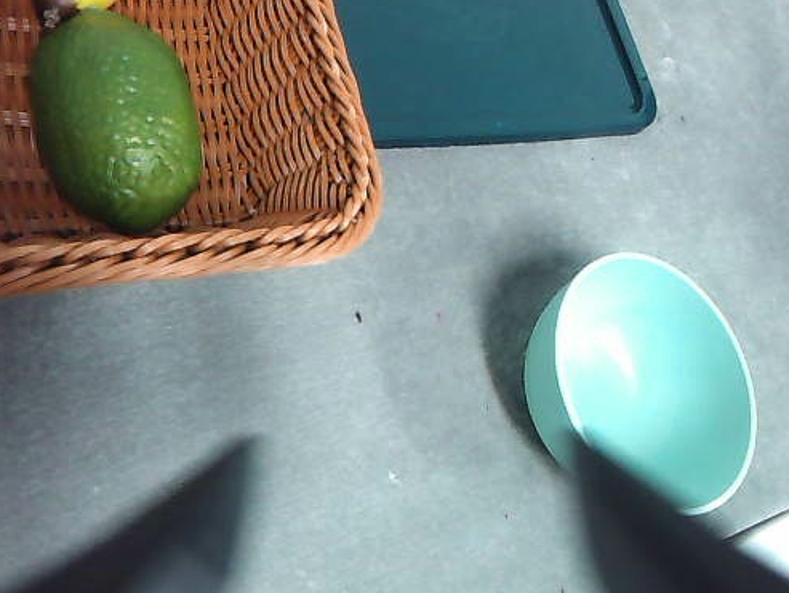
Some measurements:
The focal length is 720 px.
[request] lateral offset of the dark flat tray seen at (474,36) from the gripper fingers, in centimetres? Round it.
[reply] Looks like 3 cm right.
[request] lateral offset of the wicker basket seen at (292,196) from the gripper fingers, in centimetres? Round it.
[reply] Looks like 5 cm left.
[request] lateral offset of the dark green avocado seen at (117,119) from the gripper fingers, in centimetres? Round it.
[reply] Looks like 10 cm left.
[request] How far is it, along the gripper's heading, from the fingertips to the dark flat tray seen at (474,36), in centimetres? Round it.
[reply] Still 35 cm.
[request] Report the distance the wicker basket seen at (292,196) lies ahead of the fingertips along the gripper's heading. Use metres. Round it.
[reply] 0.19 m forward.
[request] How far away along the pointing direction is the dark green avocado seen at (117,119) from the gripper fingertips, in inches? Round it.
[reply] Still 5 in.
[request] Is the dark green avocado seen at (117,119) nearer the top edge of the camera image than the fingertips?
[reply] Yes.
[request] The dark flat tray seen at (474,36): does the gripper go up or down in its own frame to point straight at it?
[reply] Go up.
